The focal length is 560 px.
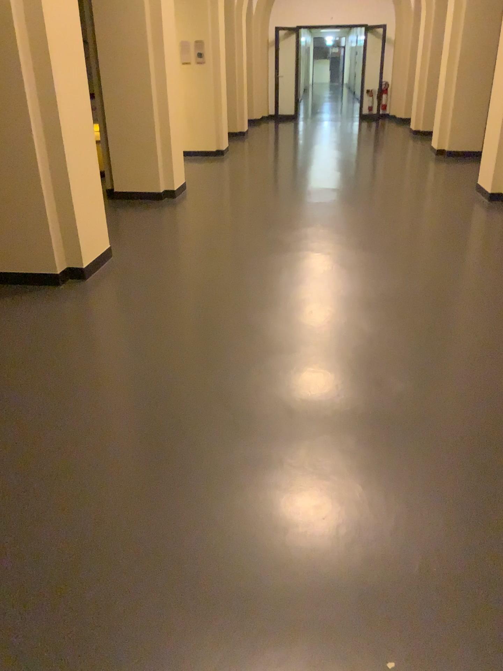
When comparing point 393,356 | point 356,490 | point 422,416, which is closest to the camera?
point 356,490

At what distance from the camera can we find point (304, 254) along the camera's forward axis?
14.3 feet

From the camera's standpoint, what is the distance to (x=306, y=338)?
3.09 meters

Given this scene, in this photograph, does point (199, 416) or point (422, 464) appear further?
point (199, 416)

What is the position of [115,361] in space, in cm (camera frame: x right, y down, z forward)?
(-70, 17, 287)

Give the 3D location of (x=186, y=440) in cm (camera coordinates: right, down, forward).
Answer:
(-26, 46, 226)

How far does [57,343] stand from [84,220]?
51.3 inches

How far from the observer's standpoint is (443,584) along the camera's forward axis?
1626 mm

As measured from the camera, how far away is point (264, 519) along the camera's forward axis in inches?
73.5

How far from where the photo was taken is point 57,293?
3.77m

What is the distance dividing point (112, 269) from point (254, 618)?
3086 mm

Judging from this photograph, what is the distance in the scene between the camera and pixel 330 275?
3957mm

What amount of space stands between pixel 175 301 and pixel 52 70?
161cm

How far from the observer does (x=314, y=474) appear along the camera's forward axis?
6.78ft

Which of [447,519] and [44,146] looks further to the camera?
[44,146]

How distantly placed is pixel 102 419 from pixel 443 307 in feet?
7.16

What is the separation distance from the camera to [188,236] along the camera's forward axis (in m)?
4.82

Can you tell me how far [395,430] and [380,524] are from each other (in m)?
0.55

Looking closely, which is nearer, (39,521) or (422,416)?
(39,521)

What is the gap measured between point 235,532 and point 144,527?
305mm

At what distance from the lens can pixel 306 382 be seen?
266cm

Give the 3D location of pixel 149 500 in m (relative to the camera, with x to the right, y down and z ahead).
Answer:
(-0.35, 0.60, 1.95)

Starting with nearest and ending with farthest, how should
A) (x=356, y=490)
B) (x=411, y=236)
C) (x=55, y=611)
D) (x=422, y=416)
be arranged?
(x=55, y=611), (x=356, y=490), (x=422, y=416), (x=411, y=236)
